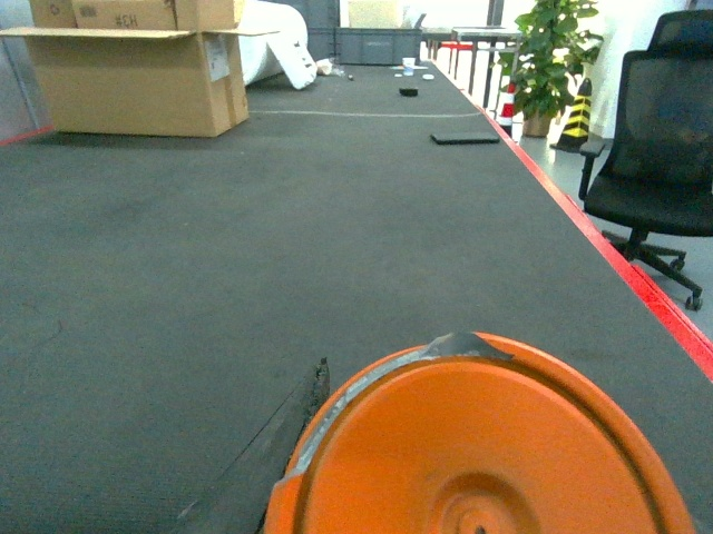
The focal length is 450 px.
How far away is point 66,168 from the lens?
3.140ft

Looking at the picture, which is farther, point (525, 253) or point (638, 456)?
point (525, 253)

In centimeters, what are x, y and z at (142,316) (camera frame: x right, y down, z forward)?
(-24.6, 4.4, 49.5)

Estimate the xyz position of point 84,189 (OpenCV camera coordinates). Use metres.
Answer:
(-0.532, -0.167, 0.847)

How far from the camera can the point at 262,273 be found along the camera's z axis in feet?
1.907

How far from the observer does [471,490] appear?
7.4 cm

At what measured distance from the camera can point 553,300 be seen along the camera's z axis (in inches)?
20.98

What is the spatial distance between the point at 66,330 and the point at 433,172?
0.723 metres

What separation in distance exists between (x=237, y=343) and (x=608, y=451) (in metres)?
0.423

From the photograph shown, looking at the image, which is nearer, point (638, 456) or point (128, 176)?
point (638, 456)

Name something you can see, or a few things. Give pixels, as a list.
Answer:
- orange cap (478, 446)
- plant (552, 45)
- office chair (663, 145)

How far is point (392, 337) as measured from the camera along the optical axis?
0.467 m

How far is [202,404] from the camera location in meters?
0.387

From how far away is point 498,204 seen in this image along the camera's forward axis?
0.804 meters

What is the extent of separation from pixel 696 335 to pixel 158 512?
0.544m

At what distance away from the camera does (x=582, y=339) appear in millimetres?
470

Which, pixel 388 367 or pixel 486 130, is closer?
pixel 388 367

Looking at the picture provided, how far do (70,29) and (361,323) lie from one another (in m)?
1.111
